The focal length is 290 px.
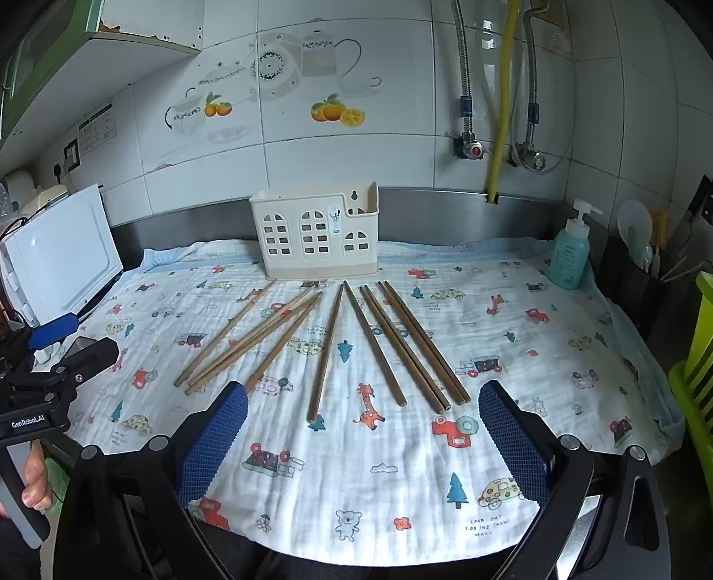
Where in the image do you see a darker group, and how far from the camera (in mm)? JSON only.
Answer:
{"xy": [408, 345], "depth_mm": 321}

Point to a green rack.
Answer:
[704,382]

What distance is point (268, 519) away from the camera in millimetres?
162

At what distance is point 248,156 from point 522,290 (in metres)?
0.568

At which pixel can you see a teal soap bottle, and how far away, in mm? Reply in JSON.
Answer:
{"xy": [568, 252], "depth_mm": 392}

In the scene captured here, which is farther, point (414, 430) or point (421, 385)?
point (421, 385)

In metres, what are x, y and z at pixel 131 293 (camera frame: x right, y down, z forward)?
(-0.477, 0.000, 0.468)

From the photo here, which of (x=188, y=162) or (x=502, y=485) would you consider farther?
(x=188, y=162)

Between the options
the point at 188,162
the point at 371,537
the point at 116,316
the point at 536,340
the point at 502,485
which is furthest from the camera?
the point at 188,162

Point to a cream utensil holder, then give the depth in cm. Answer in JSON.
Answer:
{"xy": [315, 234], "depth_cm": 42.3}

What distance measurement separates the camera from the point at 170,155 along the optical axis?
0.488 meters

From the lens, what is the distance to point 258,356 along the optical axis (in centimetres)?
32.3

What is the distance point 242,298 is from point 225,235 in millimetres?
220

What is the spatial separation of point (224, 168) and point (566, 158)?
0.743 meters

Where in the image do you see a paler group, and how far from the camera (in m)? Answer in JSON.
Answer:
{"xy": [250, 340], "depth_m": 0.345}

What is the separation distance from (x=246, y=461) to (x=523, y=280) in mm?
483

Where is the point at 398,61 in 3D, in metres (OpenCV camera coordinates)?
(0.074, -0.422, 0.397)

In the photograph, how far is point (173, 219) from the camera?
0.552m

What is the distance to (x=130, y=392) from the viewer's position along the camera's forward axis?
26.0 centimetres

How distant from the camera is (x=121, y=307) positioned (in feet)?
1.392

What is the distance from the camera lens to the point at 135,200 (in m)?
0.539

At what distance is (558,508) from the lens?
0.037m

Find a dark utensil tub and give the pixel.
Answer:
(640, 266)
